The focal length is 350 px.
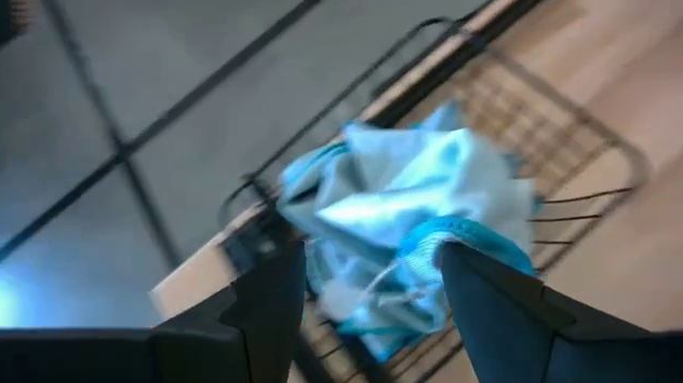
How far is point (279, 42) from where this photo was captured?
1623 millimetres

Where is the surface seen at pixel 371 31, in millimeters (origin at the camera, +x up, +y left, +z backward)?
(687, -128, -1508)

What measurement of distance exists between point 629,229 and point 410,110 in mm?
263

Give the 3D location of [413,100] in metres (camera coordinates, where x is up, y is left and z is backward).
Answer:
(0.112, -0.089, -0.434)

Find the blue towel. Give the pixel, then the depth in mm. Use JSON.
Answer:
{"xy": [415, 214], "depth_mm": 257}

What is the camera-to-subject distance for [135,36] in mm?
1885

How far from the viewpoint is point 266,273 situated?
82 millimetres

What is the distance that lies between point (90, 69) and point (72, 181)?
0.647 m

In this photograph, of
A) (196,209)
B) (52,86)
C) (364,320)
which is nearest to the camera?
(364,320)

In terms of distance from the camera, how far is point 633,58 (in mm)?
389

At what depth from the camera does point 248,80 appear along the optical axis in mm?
1610

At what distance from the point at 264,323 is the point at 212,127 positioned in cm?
165.2

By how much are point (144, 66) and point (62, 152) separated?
61.2 centimetres

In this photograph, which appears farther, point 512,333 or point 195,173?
point 195,173

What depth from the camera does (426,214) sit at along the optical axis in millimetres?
254

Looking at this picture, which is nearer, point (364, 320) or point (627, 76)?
point (364, 320)

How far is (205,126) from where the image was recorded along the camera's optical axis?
1598 millimetres

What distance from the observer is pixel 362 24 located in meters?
1.530
